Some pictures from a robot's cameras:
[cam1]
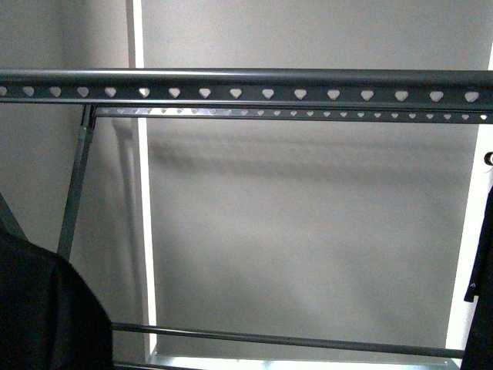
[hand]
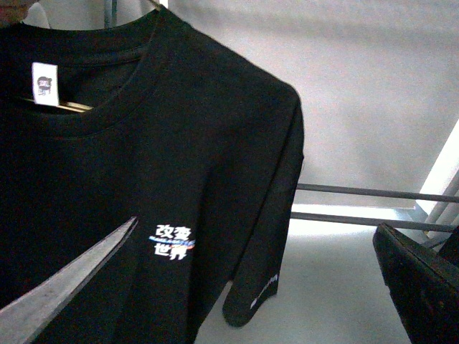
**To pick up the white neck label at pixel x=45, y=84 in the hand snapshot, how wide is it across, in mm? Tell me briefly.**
roughly 20 mm

